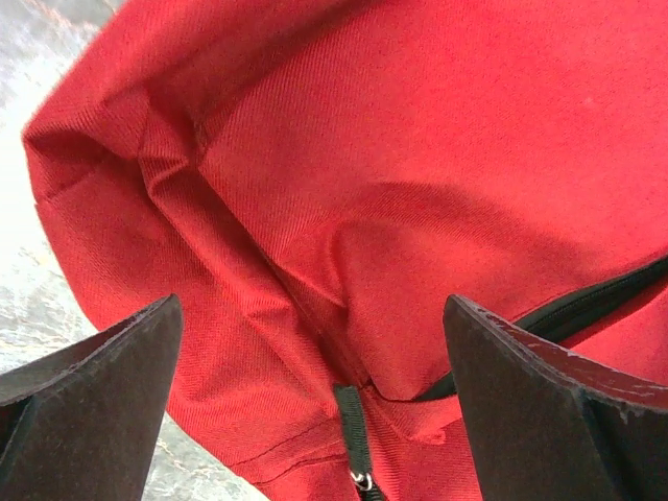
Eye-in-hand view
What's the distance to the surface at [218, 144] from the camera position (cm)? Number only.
14.2

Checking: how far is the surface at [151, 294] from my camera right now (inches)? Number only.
6.5

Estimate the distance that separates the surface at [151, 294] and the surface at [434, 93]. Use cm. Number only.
12.3

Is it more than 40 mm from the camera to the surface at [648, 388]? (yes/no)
Yes.

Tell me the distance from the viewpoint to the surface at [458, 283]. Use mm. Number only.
189

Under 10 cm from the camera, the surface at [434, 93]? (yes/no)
No.

